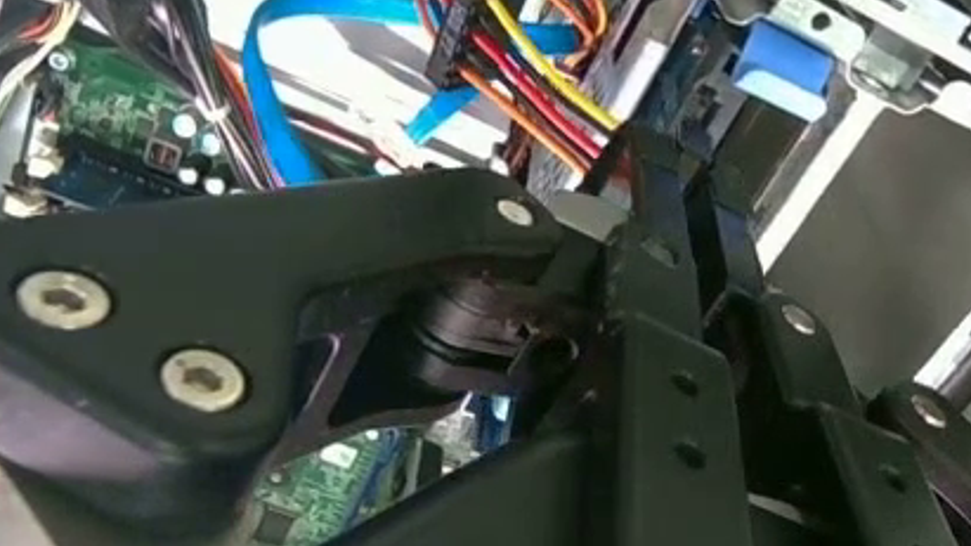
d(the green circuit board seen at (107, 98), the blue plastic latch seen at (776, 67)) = 9.7 in
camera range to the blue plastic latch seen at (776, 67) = 6.5 in
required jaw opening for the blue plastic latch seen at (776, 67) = 0.6 in
